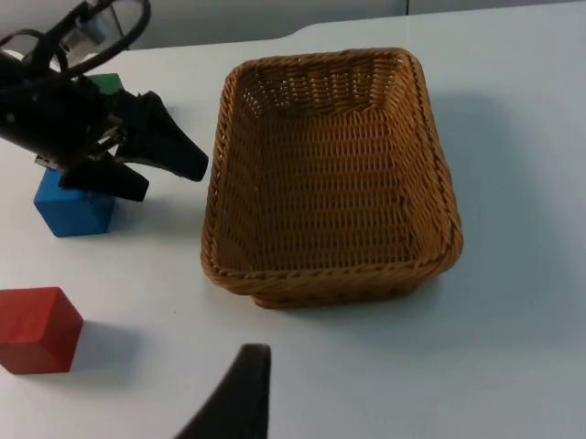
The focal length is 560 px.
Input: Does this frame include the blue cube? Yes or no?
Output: Yes.
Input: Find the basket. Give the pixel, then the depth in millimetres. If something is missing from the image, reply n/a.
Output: [320, 274], 400 mm
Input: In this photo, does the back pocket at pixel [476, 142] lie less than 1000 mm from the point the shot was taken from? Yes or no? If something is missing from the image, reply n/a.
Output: n/a
